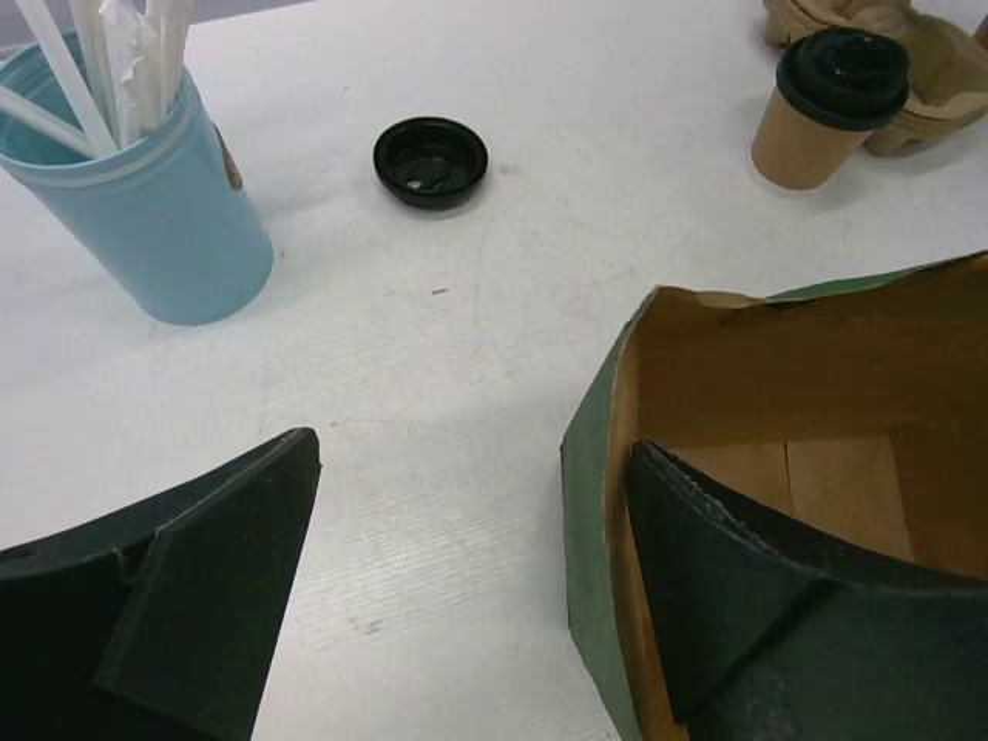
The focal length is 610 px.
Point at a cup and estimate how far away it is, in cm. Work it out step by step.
Location: (162, 212)
Edge pixels: (75, 234), (231, 159)
Span in pixels = sqrt((231 - 75)^2 + (234 - 159)^2) = 173 px
True span ≈ 9.8 cm
Distance from the camera = focal length * true span / span in pixels = 610 * 9.8 / 173 = 34.6 cm
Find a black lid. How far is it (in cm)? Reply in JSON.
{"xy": [842, 76], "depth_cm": 40.6}
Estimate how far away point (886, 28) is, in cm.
48.8
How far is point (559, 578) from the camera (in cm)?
36.8
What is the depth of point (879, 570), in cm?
7.1
